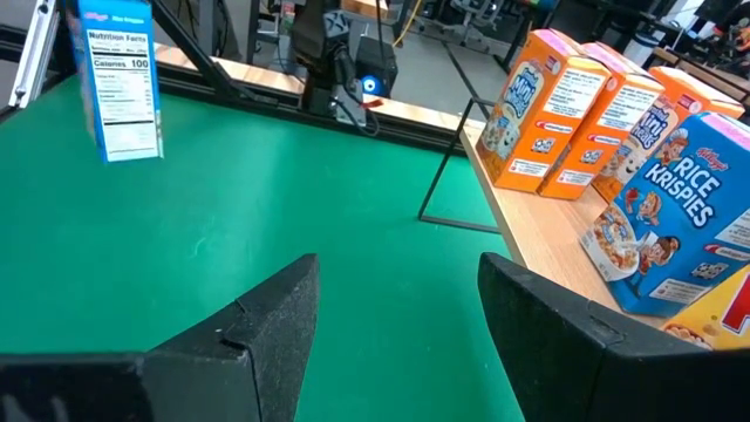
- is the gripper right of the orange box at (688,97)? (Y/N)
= N
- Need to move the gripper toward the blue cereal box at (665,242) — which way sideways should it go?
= right
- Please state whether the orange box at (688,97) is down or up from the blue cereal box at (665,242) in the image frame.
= up
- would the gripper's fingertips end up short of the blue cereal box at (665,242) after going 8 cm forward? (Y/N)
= Y
